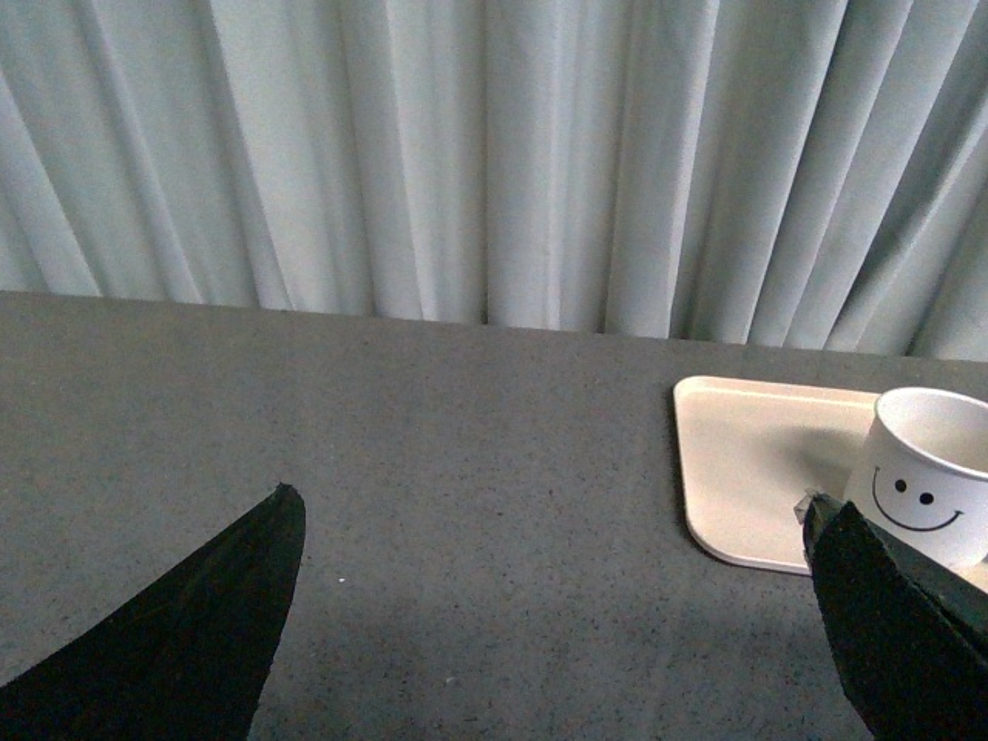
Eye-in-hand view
Q1. What is the lateral distance, with direction, from the gripper tips to the mug at (917, 482)?
[A] 23.7 cm to the right
[B] 23.7 cm to the left
A1. A

Q2. what is distance of the mug at (917, 482) to the camera
[A] 35.4 cm
[B] 17.0 cm
A2. A

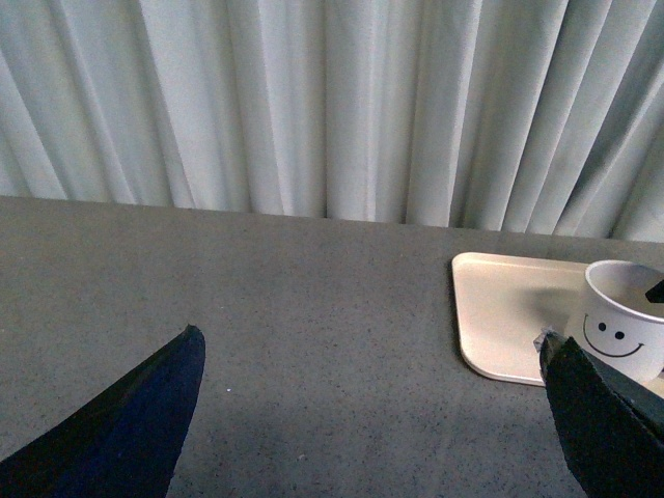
Q3. What is the lateral distance, with direction, from the gripper tips to the mug at (614, 322)?
[A] 23.6 cm to the right
[B] 23.6 cm to the left
A3. A

Q4. what is distance of the mug at (614, 322) to the camera
[A] 62.5 cm
[B] 35.4 cm
A4. B

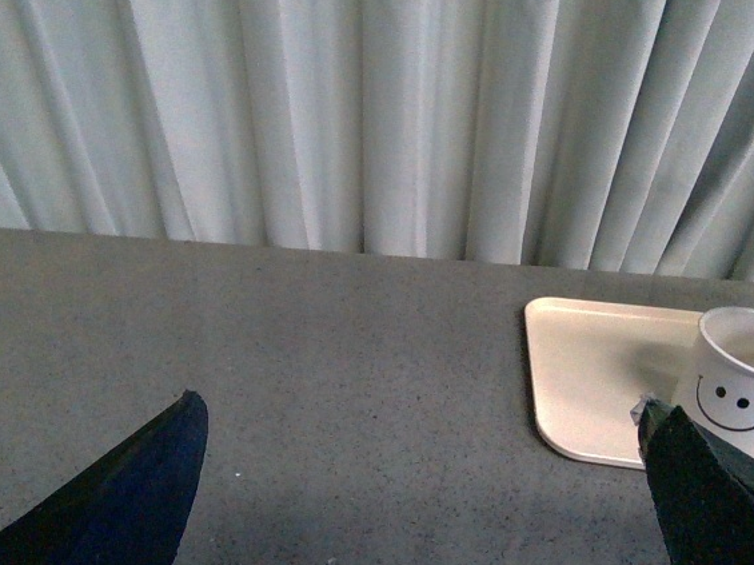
Q5. What is the lateral distance, with direction, from the gripper tips to the mug at (737, 386)?
[A] 23.6 cm to the left
[B] 23.6 cm to the right
A5. B

Q6. what is distance of the mug at (737, 386) to the camera
[A] 14.0 cm
[B] 22.2 cm
[C] 8.9 cm
[D] 35.2 cm
A6. D

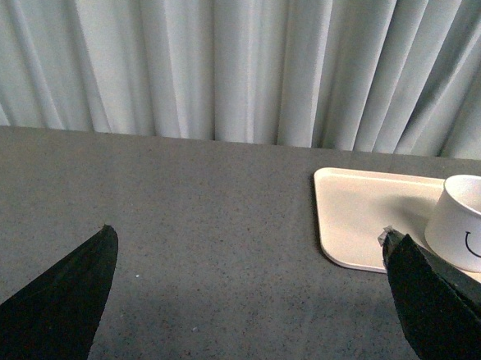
Q7. What is the lateral distance, with direction, from the gripper tips to the mug at (452, 232)?
[A] 25.2 cm to the left
[B] 25.2 cm to the right
A7. B

Q8. what is distance of the mug at (452, 232) to the camera
[A] 85.8 cm
[B] 55.6 cm
[C] 36.0 cm
[D] 23.3 cm
A8. C

